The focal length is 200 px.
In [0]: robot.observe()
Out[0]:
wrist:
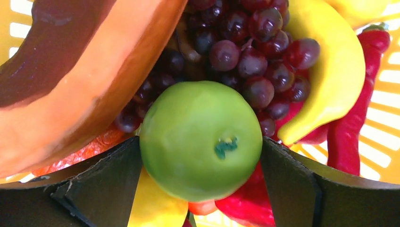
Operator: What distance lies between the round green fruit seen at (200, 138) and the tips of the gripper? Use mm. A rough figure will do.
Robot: Around 44 millimetres
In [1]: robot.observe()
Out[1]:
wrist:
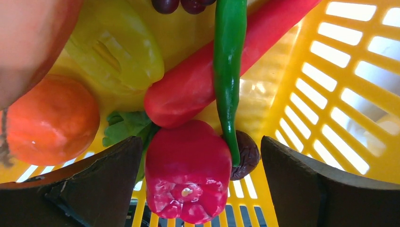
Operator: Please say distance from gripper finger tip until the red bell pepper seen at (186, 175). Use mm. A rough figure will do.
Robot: Around 25 millimetres
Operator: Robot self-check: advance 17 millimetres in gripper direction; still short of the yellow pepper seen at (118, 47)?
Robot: Yep
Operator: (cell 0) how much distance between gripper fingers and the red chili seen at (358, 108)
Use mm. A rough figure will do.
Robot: Around 122 millimetres
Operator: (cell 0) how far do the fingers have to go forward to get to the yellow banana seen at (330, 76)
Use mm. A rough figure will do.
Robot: Around 28 millimetres
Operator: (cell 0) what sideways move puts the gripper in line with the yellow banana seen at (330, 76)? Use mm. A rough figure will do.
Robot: 91 millimetres right
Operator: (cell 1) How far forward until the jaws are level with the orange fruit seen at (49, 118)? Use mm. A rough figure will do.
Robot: Around 18 millimetres
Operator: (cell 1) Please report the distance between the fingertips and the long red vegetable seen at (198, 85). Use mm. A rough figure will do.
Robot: Around 44 millimetres
